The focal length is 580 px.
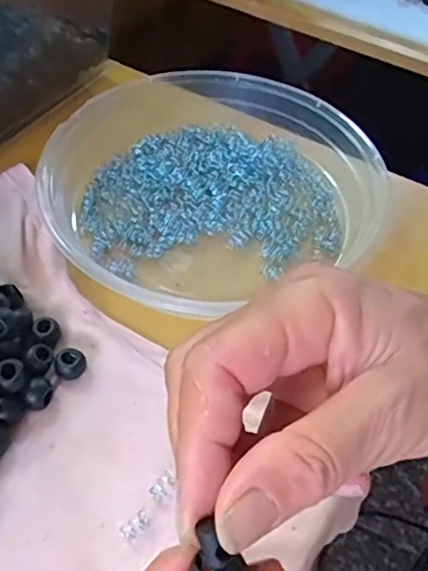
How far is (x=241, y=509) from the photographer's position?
0.503 ft

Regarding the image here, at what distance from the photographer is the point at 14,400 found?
278 mm

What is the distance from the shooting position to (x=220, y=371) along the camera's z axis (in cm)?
16.6

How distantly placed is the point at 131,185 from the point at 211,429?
24.5 centimetres

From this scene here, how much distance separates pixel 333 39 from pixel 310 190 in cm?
32.0

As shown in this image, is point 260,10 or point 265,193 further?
point 260,10

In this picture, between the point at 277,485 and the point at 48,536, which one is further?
the point at 48,536

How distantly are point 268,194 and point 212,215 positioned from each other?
4.1 centimetres

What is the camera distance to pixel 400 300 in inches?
7.11

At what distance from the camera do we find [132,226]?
35.7 centimetres

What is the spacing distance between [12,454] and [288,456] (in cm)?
16.3

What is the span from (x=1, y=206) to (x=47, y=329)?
0.350ft

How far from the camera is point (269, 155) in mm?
400

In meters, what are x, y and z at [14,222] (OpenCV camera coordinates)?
(-0.123, -0.038, 0.352)

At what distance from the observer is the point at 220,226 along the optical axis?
36.3 centimetres

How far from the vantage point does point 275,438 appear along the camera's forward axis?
0.163 m

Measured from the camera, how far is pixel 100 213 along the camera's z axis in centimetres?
36.2

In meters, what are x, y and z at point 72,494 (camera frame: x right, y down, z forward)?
(-0.063, 0.092, 0.264)

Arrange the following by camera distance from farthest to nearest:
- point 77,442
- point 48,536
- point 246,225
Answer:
point 246,225, point 77,442, point 48,536

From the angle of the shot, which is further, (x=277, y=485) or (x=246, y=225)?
(x=246, y=225)

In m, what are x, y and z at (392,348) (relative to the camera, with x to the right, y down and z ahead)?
(0.052, 0.018, 0.175)

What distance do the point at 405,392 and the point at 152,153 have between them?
0.276 meters

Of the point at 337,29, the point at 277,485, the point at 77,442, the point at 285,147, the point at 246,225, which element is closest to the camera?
the point at 277,485
